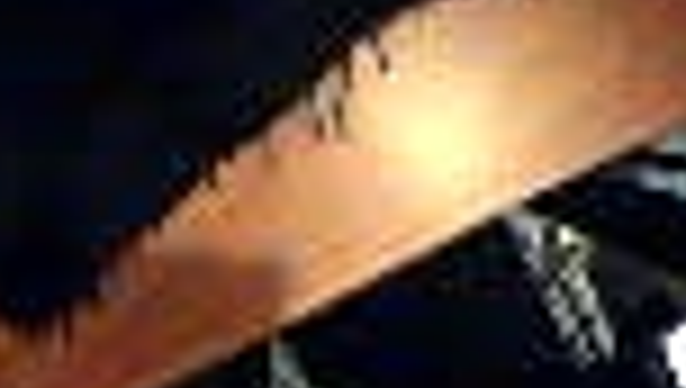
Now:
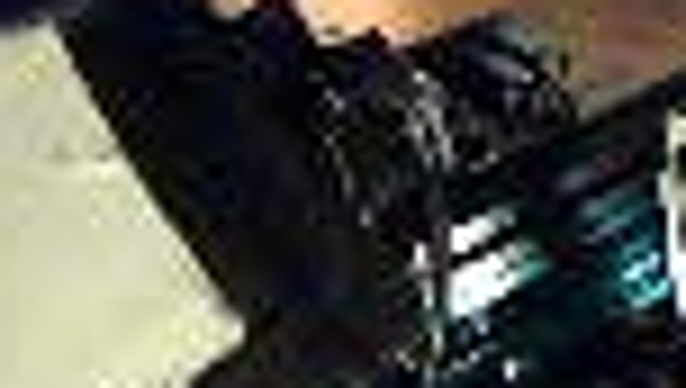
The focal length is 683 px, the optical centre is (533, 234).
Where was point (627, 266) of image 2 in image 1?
out of view
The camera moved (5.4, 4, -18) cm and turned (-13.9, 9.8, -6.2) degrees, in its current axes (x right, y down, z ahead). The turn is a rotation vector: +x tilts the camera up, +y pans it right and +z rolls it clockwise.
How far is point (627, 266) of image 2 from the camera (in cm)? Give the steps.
Match in image 1: out of view, so can't triangulate
Depth by eye ≈ 45.7 cm
